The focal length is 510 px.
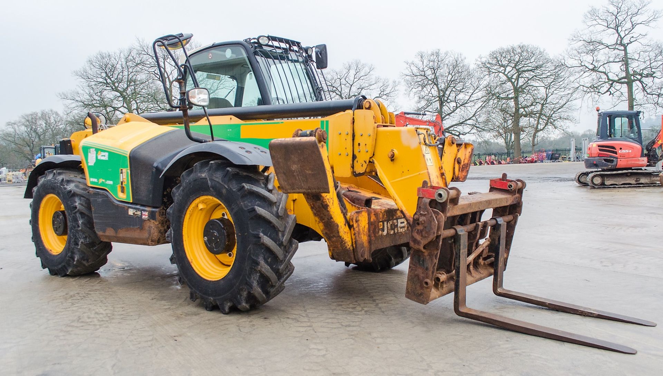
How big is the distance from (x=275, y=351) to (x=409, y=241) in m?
1.69

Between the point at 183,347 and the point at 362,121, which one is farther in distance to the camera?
the point at 362,121

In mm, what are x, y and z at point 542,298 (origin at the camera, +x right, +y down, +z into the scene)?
(1769, 924, 4238)

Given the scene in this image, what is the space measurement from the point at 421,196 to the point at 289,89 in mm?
2515

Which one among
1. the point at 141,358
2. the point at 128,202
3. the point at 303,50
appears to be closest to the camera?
the point at 141,358

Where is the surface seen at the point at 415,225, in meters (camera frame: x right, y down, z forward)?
(0.59, 0.26, 3.52)

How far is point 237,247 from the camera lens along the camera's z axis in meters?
3.77

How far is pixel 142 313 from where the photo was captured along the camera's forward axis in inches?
159

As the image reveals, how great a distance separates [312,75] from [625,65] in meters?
32.7

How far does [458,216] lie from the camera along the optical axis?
4047 mm

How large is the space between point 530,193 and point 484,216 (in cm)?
648

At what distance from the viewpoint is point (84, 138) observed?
5.84 meters

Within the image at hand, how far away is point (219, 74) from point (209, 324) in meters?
2.93

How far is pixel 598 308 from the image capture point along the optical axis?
13.6 feet

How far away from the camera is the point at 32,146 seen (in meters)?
51.5

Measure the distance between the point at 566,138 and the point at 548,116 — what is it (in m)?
15.1

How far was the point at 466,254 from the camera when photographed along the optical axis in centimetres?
374

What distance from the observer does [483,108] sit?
39594 millimetres

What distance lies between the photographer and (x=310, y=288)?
4844mm

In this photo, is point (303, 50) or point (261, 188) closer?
point (261, 188)

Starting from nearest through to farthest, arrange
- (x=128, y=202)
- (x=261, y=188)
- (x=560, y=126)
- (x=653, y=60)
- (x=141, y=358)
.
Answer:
(x=141, y=358), (x=261, y=188), (x=128, y=202), (x=653, y=60), (x=560, y=126)

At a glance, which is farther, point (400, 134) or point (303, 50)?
point (303, 50)

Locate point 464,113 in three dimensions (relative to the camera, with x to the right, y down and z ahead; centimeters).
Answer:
(1052, -594, 4003)
